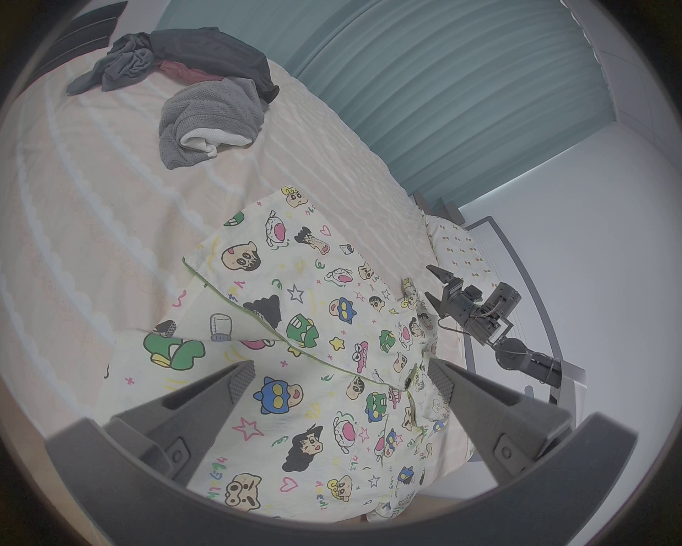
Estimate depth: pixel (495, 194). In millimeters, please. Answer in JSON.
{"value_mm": 1188}

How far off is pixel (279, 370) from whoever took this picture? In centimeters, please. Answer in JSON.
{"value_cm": 18.2}

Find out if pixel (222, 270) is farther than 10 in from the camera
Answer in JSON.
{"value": false}

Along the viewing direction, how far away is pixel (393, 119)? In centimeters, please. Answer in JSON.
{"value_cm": 105.5}

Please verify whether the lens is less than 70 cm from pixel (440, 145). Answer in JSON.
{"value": false}

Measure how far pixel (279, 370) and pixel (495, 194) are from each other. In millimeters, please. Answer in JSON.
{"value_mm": 1875}

